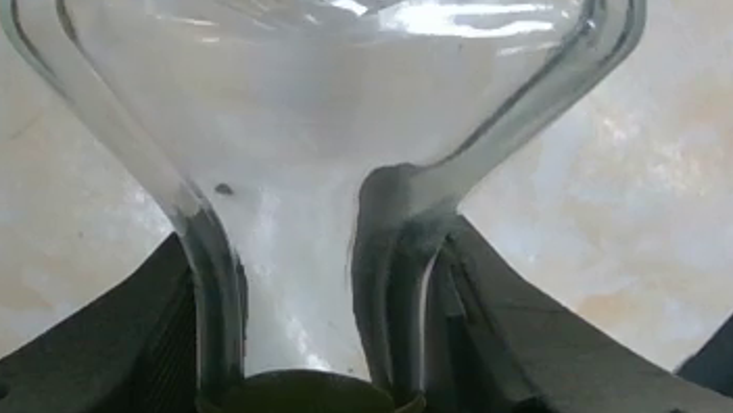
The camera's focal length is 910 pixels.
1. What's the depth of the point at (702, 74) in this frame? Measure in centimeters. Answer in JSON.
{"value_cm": 20.8}
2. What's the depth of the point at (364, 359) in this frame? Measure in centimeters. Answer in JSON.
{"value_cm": 11.0}
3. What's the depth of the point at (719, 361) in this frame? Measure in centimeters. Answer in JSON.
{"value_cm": 23.5}
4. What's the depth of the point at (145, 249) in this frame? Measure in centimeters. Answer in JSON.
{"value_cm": 22.3}
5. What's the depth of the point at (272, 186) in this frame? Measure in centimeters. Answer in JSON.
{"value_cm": 10.3}
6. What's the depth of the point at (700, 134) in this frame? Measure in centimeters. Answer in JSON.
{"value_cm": 21.3}
